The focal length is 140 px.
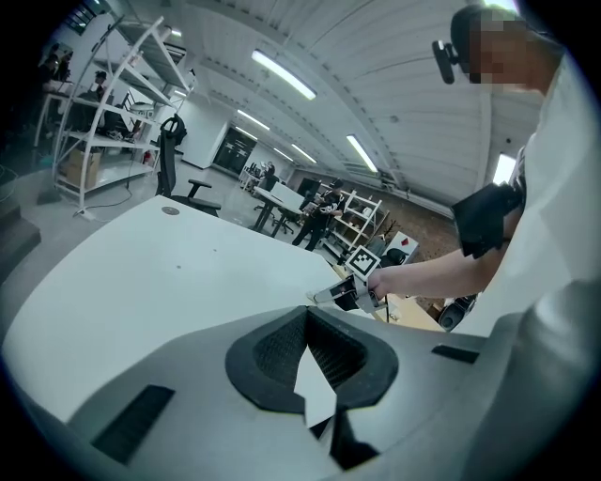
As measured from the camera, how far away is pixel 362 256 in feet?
1.113

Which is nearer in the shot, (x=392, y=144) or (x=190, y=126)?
(x=392, y=144)

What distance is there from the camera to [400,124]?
1.672 m

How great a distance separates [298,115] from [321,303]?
14.513ft

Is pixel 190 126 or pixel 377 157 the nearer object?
pixel 377 157

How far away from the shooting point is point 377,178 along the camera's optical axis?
3.666 meters

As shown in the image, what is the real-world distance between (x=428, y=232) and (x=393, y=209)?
1.176 m

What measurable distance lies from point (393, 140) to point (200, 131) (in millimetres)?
6482

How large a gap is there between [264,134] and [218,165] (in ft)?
7.498

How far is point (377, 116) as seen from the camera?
6.003 feet

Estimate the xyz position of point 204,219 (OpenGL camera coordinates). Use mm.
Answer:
(-344, 64, -430)

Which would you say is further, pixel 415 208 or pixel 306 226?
pixel 415 208

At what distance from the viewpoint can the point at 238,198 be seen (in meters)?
3.950

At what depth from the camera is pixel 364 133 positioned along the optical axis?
98.50 inches

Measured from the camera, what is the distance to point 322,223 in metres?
2.408

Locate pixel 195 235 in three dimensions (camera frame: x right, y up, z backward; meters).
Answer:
(-0.296, 0.007, -0.335)

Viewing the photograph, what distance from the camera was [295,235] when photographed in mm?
3693
